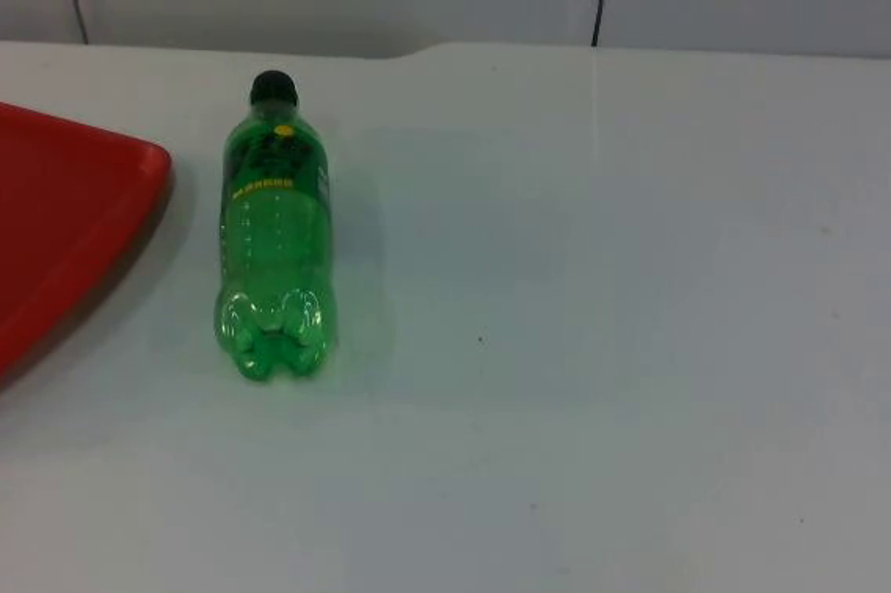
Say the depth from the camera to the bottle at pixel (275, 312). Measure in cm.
47.8 centimeters

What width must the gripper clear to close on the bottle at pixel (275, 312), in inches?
2.4 inches

